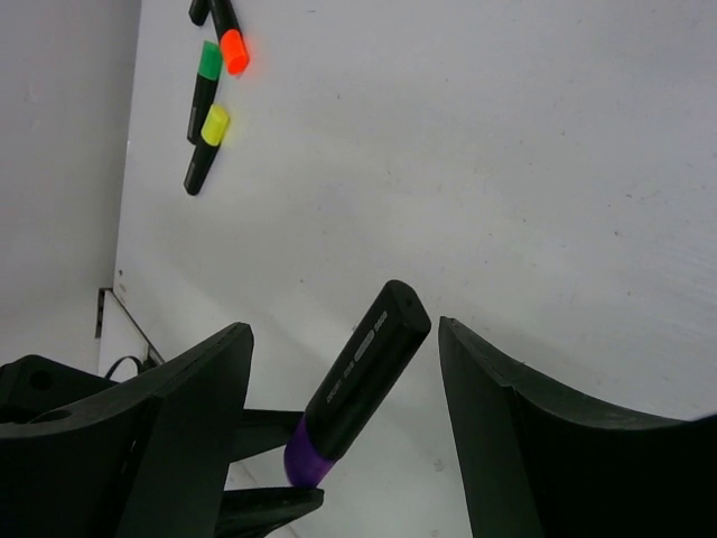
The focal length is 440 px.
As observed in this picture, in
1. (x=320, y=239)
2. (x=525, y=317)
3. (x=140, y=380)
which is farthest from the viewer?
(x=320, y=239)

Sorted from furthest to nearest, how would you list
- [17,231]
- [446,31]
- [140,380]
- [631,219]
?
[17,231] → [446,31] → [631,219] → [140,380]

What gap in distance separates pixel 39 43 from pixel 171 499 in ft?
2.379

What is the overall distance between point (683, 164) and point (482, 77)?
11.3cm

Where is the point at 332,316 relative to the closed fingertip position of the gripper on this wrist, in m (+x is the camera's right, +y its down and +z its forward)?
(-0.017, 0.015, 0.196)

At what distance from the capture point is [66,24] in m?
0.598

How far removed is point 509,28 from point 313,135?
167 mm

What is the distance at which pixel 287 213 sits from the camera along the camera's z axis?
1.249 feet

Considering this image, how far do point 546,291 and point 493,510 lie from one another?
0.517 feet

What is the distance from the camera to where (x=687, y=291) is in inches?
7.30

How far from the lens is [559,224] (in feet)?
0.727

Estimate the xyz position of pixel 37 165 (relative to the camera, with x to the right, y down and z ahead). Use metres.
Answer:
(-0.464, -0.154, 0.629)

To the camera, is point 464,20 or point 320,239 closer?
point 464,20

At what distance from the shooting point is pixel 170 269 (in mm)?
556

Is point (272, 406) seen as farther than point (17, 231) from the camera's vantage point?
No

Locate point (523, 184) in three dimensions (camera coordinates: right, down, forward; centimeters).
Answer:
(8.6, -4.6, 23.4)

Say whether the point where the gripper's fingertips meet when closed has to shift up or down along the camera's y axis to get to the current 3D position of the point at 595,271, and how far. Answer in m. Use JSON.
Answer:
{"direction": "up", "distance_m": 0.019}

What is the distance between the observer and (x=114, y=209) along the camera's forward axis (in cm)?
72.1

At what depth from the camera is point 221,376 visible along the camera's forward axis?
0.379ft

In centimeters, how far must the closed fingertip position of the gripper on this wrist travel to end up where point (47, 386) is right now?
12.2

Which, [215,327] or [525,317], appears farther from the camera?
[215,327]

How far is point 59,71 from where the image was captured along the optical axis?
61.0 centimetres

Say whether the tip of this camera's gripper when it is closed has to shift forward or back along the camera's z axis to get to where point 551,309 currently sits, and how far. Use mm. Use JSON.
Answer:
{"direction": "forward", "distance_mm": 77}

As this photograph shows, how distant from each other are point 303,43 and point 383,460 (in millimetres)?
328

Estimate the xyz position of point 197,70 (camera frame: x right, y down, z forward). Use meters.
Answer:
(-0.181, -0.224, 0.488)

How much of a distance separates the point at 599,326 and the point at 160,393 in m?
0.197

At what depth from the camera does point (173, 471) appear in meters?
0.087
